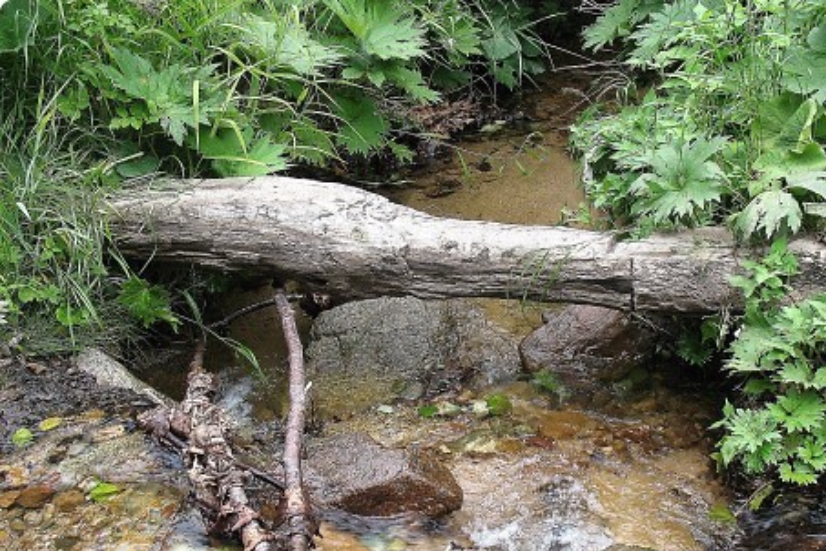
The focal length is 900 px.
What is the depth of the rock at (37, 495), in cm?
330.5
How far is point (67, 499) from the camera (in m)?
3.30
